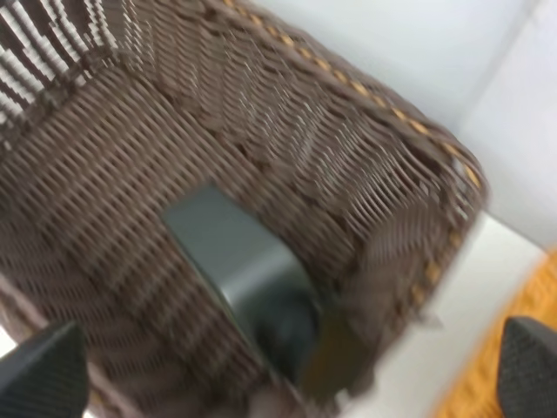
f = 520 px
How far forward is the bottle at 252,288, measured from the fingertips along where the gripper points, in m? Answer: Around 0.090 m
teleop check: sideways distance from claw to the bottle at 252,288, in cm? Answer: 1.5 cm left
